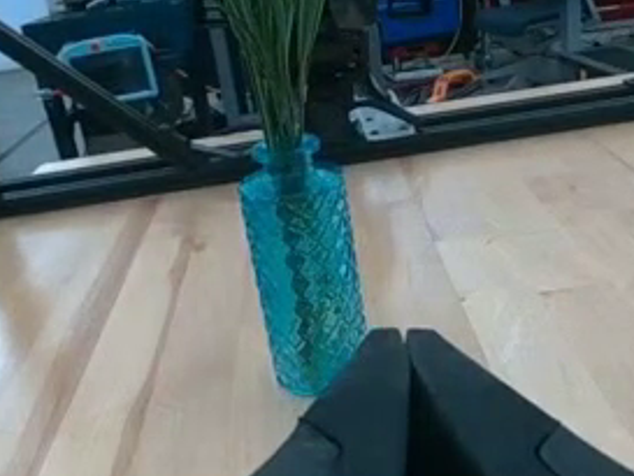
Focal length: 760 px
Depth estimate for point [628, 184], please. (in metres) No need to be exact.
0.60m
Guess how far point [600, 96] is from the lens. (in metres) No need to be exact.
0.77m
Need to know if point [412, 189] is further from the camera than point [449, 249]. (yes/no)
yes
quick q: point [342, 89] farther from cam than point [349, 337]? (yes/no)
yes
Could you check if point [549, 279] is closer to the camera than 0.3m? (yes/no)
no
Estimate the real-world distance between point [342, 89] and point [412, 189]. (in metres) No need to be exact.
0.14m
